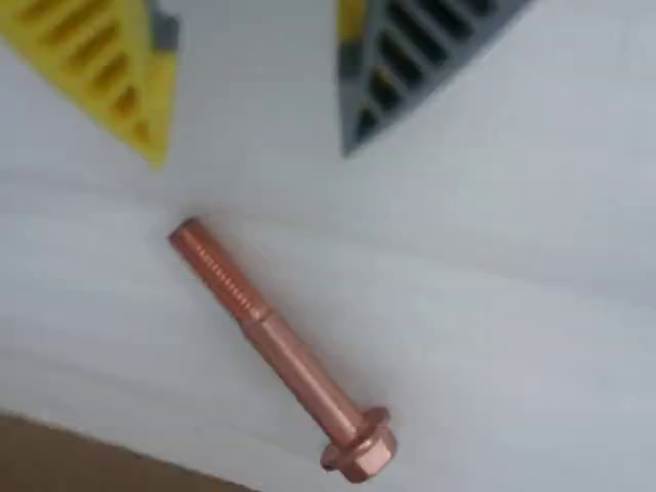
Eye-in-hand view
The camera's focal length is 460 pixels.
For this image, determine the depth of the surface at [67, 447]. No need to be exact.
roughly 16 cm
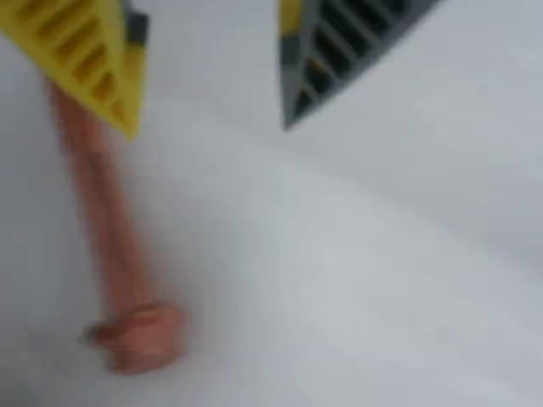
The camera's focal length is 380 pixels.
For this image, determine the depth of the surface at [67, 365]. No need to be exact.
roughly 17 cm
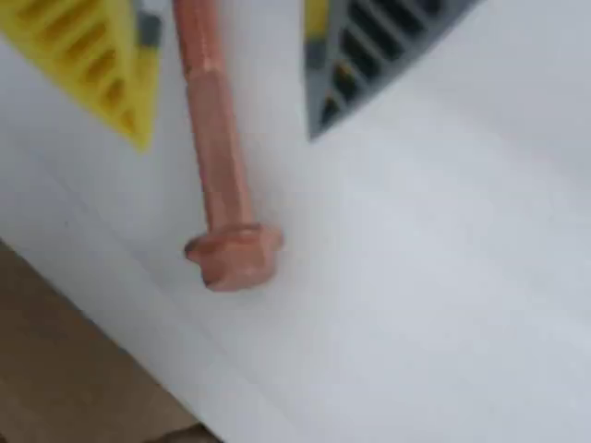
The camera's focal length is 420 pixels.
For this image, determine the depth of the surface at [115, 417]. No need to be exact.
roughly 17 cm
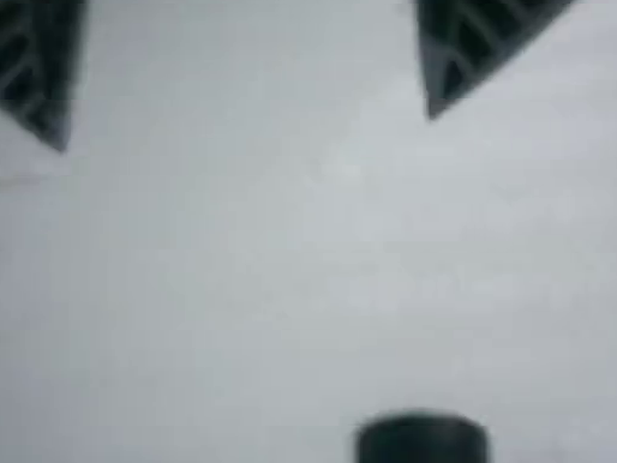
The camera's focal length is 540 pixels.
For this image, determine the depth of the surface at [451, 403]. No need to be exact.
roughly 24 cm
